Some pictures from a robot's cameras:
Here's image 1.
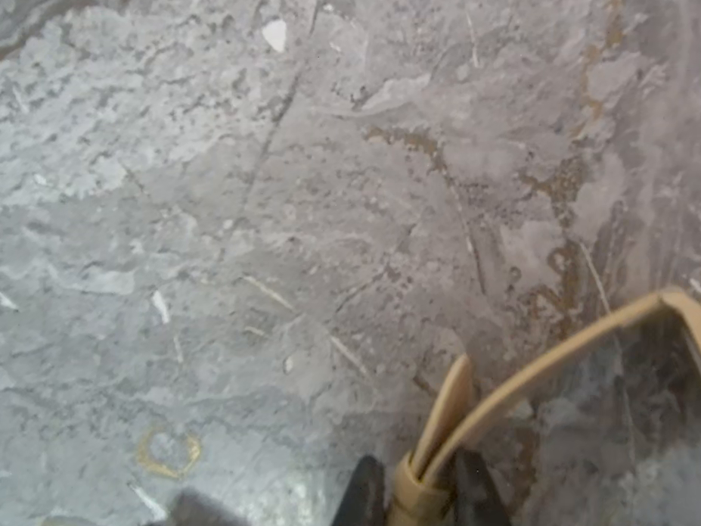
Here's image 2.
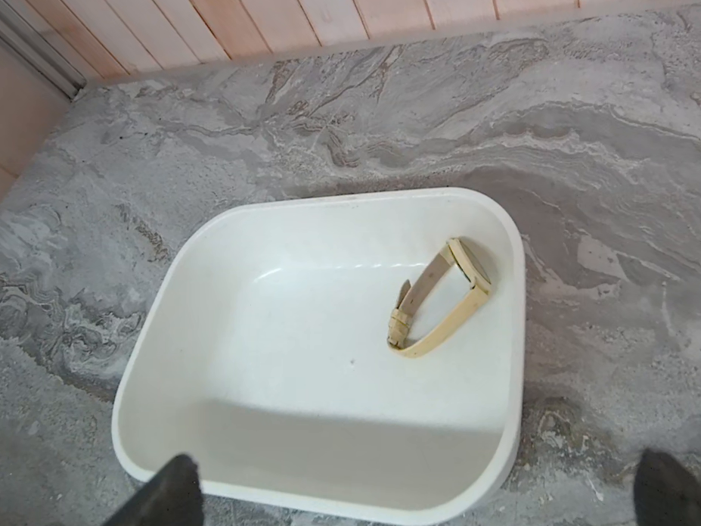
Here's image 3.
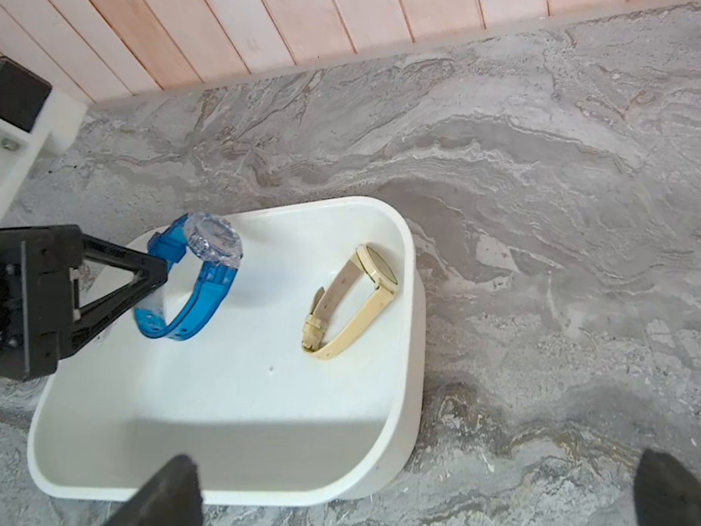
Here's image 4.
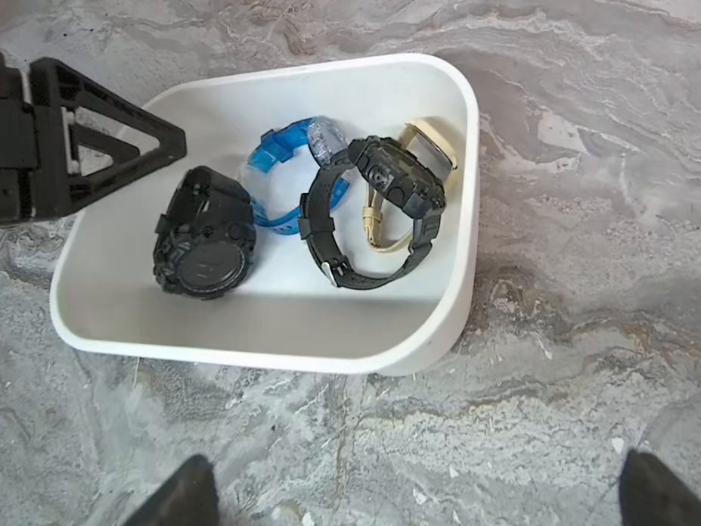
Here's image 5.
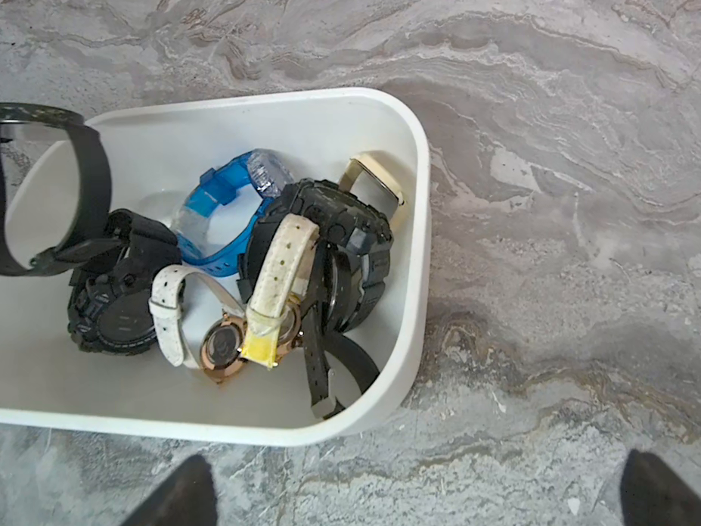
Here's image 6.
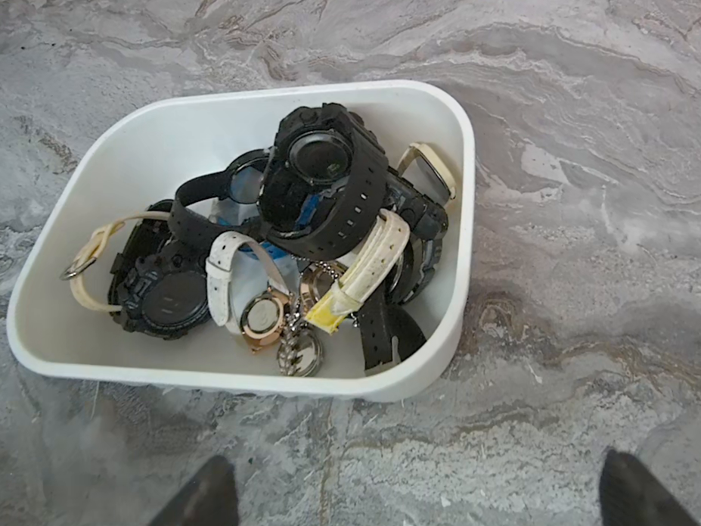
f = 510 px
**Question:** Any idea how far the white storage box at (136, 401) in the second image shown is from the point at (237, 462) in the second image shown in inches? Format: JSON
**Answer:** {"estimate_in": 2.8}

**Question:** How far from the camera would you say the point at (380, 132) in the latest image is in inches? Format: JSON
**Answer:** {"estimate_in": 12.3}

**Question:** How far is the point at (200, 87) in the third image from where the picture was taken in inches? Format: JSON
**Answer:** {"estimate_in": 24.4}

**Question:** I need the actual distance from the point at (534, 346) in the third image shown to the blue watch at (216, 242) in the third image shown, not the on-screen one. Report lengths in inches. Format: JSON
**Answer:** {"estimate_in": 8.3}

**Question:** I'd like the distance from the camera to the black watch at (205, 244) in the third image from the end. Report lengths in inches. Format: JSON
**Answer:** {"estimate_in": 12.1}

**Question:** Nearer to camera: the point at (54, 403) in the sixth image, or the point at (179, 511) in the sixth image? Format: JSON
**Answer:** {"estimate": "point at (179, 511) in the sixth image"}

